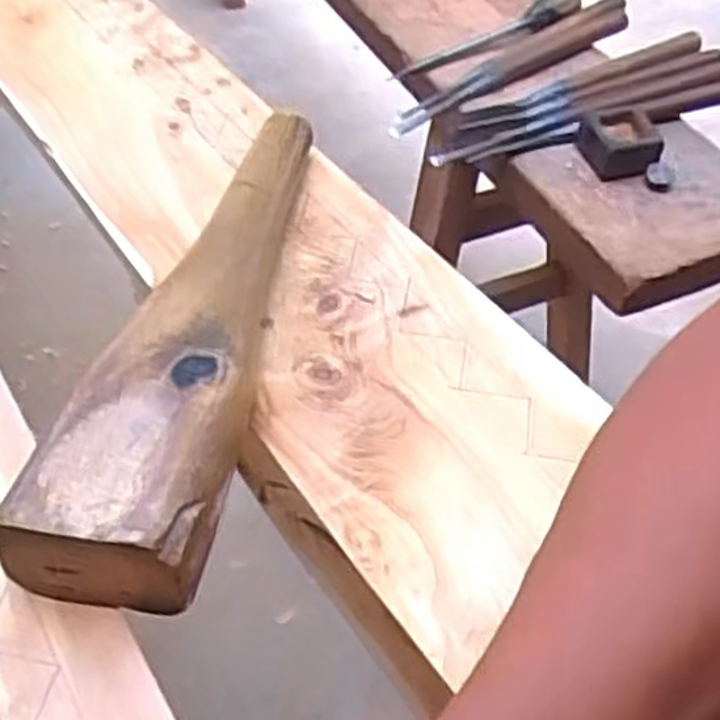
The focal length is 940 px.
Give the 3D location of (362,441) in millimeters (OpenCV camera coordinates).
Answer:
(1, 33, 385)

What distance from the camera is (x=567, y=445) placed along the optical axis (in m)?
0.382

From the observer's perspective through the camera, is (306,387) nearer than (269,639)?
Yes

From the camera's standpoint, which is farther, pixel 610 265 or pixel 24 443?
pixel 610 265

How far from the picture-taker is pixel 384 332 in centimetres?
42.6

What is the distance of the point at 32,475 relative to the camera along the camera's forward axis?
0.317 meters

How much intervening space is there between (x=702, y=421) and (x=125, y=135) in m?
0.386

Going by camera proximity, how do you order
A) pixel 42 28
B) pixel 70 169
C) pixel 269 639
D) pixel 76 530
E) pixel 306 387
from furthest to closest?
pixel 269 639 > pixel 42 28 > pixel 70 169 > pixel 306 387 > pixel 76 530

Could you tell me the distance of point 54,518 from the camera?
30.8cm

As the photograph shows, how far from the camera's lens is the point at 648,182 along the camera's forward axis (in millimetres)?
665

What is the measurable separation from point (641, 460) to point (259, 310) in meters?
0.194

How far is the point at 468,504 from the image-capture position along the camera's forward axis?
366 mm

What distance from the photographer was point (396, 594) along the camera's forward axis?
337 millimetres

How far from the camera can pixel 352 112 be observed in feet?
5.348

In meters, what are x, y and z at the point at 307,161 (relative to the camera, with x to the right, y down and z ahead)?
(-0.028, -0.105, 0.504)

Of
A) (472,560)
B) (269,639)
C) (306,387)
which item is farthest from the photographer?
(269,639)

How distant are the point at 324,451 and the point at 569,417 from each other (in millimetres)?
103

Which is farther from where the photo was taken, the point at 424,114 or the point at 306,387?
the point at 424,114

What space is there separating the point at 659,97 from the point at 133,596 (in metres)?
0.582

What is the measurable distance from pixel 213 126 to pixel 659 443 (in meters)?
0.366

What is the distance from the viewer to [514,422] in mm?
392

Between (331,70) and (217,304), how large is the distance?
133.1 cm

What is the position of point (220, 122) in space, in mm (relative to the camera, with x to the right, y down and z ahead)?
(-78, -134, 537)
